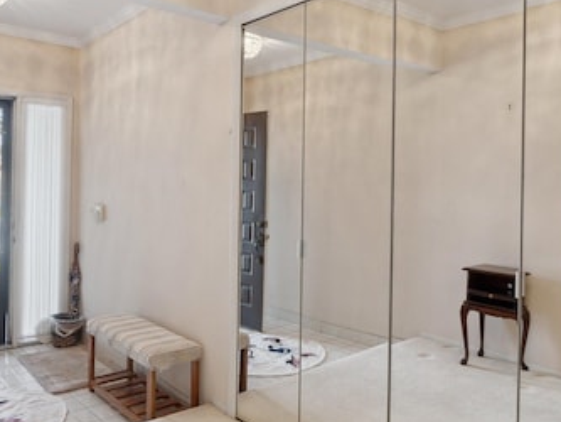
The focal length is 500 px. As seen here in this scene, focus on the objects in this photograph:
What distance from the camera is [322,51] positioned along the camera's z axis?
2599mm

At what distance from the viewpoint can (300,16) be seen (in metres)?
2.68

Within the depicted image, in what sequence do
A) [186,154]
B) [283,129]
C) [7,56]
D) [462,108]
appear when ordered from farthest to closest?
[7,56] > [186,154] > [283,129] > [462,108]

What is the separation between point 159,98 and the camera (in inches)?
144

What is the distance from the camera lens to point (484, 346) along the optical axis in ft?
6.92

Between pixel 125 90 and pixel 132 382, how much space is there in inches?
91.2

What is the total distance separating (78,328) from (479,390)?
369 cm

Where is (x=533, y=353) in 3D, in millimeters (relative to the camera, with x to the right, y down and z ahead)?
(907, 512, 1974)

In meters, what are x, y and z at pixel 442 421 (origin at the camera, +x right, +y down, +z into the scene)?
(0.65, 0.86, 2.21)

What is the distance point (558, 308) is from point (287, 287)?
134 cm

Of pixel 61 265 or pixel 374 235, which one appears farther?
pixel 61 265

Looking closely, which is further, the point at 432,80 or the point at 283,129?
the point at 283,129

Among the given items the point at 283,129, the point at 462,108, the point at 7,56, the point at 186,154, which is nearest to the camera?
the point at 462,108

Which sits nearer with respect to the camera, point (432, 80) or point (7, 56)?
point (432, 80)

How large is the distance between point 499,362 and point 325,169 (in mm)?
1149

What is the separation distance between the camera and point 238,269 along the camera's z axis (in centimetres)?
302

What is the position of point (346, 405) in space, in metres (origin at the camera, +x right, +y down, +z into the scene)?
(0.31, 0.96, 2.60)

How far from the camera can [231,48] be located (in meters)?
3.02

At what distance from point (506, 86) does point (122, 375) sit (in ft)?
10.7

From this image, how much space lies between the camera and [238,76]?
9.79ft

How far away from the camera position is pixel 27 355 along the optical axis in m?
4.30

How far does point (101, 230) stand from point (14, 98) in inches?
58.1

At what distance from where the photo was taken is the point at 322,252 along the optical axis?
2.70m
